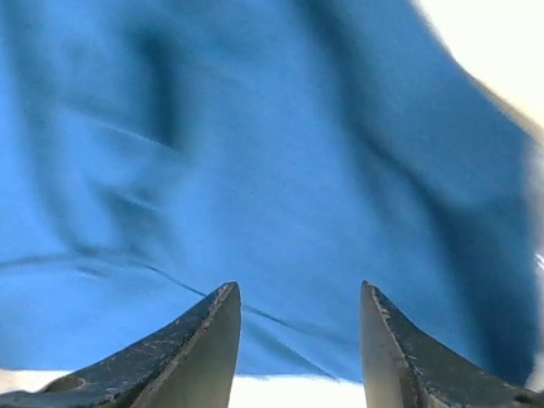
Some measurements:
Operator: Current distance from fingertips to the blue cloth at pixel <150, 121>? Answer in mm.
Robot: I estimate 153 mm.
